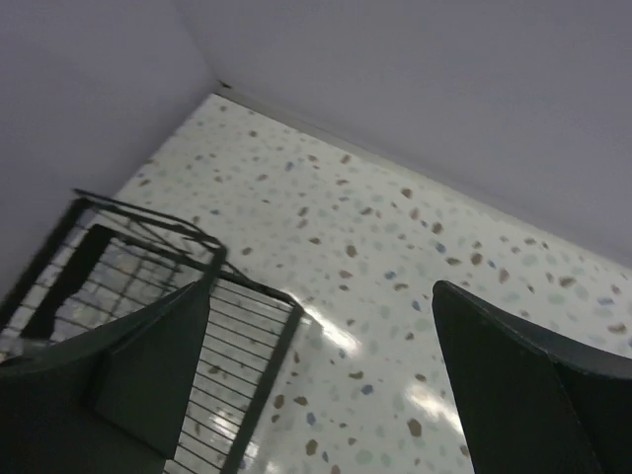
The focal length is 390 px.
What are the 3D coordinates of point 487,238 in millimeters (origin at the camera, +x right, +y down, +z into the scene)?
(228, -6, 541)

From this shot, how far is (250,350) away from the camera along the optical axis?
1.829 feet

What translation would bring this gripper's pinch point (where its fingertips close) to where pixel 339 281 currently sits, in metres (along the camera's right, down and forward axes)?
(0.024, 0.039, 0.421)

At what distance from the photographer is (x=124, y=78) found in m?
0.73

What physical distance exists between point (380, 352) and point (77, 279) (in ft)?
1.70

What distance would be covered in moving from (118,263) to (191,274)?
0.16 metres

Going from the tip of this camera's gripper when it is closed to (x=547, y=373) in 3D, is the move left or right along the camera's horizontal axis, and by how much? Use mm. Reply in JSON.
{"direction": "right", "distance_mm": 44}

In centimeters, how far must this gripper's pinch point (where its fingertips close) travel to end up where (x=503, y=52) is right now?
34.0

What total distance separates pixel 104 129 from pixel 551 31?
0.74 meters

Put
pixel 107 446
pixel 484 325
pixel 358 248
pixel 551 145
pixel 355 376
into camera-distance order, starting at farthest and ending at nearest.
pixel 358 248 → pixel 355 376 → pixel 551 145 → pixel 484 325 → pixel 107 446

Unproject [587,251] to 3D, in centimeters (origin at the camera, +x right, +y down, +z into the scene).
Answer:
(34.1, 1.1, 49.8)

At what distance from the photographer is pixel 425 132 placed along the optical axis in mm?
543

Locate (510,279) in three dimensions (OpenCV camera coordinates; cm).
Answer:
(24.5, 4.9, 50.9)

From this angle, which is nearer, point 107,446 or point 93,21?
point 107,446

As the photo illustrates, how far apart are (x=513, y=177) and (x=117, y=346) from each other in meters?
0.51

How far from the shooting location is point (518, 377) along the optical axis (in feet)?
0.28

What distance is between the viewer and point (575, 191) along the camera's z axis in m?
0.45

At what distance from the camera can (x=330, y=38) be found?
1.676 ft

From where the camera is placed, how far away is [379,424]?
47.3 cm

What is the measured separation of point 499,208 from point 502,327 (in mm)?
508

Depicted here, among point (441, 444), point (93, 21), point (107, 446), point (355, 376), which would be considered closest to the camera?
point (107, 446)

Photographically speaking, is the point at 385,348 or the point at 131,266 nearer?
the point at 385,348

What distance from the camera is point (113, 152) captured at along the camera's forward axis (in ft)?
2.55

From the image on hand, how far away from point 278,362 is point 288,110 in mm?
485

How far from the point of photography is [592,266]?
0.49m

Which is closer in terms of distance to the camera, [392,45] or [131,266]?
[392,45]

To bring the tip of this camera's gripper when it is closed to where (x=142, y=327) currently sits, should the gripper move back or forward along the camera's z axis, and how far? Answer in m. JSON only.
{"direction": "back", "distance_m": 0.053}
